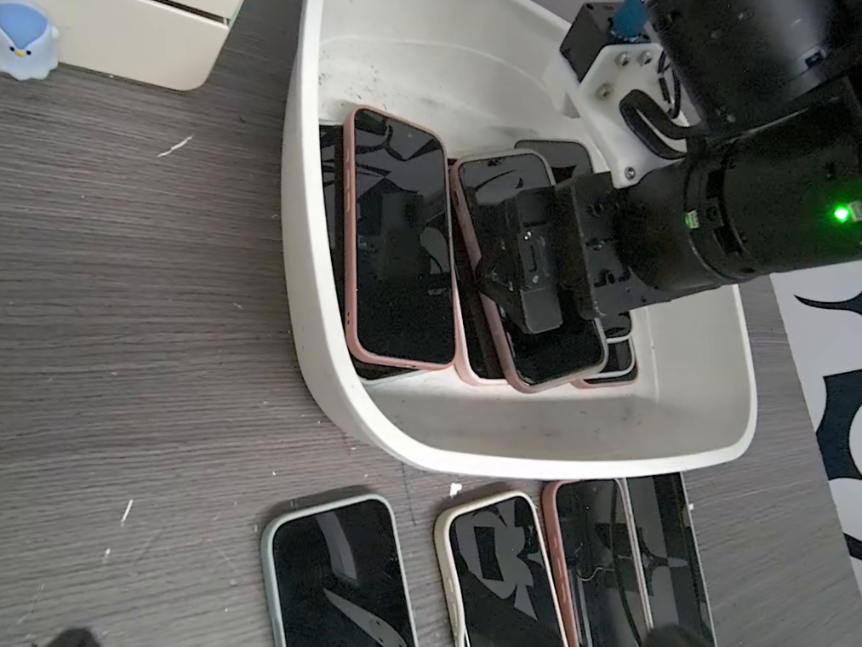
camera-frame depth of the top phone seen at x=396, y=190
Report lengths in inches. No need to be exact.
Approx. 14 inches

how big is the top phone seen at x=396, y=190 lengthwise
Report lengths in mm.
Approx. 150 millimeters

